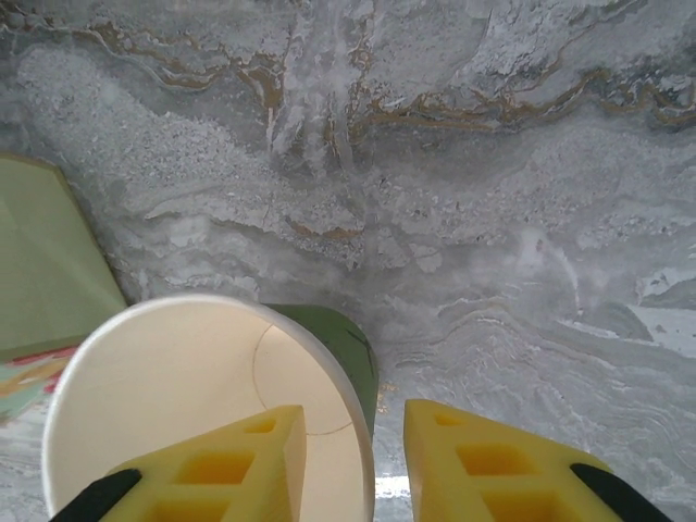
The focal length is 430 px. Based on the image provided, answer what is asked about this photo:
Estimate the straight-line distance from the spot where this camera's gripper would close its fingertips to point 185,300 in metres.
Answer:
0.05

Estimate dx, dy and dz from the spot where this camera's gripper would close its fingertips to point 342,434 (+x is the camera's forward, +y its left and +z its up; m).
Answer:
(0.105, 0.005, -0.045)

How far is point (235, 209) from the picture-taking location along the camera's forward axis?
22.0cm

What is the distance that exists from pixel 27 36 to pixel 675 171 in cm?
34.8

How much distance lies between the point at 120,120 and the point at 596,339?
267 mm

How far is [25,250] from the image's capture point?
18.7 centimetres

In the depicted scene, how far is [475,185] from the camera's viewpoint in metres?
0.20

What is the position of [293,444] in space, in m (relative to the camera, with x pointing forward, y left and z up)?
(0.080, 0.011, -0.034)

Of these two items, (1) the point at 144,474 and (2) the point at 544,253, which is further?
(2) the point at 544,253

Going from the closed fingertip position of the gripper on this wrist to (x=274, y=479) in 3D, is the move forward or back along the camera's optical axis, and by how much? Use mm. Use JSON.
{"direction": "back", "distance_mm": 29}

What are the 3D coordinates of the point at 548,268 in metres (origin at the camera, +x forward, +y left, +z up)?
(0.190, -0.089, -0.003)

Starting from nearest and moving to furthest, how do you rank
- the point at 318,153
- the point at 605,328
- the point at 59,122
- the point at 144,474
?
the point at 144,474, the point at 605,328, the point at 318,153, the point at 59,122

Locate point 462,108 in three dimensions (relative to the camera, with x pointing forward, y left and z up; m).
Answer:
(0.198, -0.053, 0.072)

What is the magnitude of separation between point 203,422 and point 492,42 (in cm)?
20.8

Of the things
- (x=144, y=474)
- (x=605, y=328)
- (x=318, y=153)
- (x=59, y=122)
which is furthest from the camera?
(x=59, y=122)

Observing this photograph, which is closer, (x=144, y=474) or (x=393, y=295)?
(x=144, y=474)

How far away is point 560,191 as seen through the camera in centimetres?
18.9

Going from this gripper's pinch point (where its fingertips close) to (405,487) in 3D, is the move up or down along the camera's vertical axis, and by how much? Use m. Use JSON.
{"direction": "down", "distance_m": 0.073}

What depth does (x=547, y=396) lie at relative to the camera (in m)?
0.19

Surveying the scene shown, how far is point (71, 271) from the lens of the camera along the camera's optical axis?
0.672 ft

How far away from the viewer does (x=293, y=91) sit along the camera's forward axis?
21.5cm

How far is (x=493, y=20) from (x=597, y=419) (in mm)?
187

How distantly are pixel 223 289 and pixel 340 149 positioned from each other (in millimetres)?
94

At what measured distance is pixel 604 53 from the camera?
0.19 metres

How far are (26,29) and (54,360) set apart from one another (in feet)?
0.65

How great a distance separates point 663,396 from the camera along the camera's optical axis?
0.18 meters

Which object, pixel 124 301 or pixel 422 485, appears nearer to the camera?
pixel 422 485
